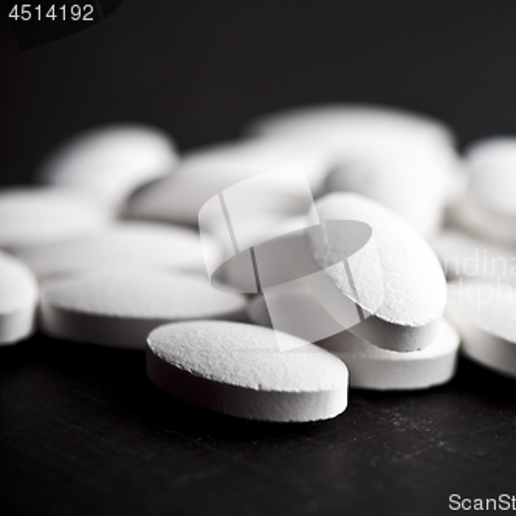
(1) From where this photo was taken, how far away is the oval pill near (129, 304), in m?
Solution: Approximately 0.101 m.
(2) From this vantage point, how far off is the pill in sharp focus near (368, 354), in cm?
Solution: I'd say 9.7 cm.
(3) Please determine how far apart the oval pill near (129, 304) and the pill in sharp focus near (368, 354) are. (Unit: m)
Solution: Roughly 0.021 m.
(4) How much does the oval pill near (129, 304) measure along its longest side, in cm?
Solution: Somewhere around 1.8 cm.
